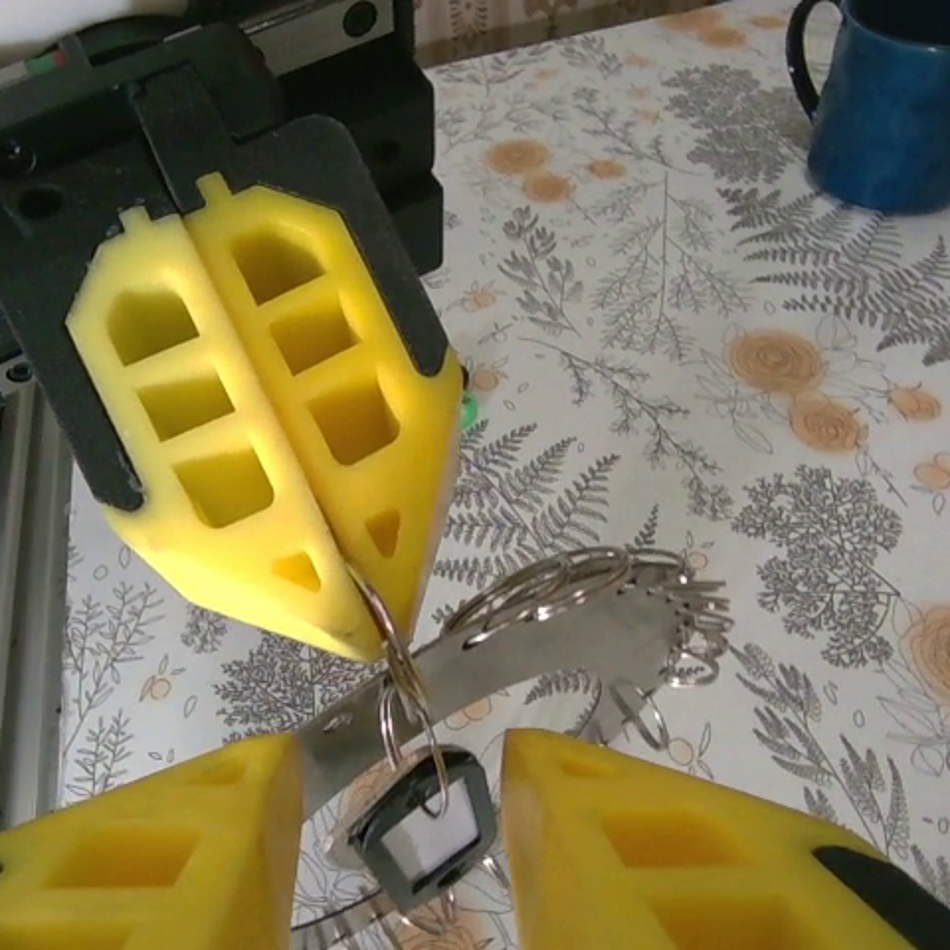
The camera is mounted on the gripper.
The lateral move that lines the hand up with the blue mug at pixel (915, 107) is 9.6 inches to the right.
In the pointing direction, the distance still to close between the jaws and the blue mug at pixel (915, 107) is 12.6 inches.
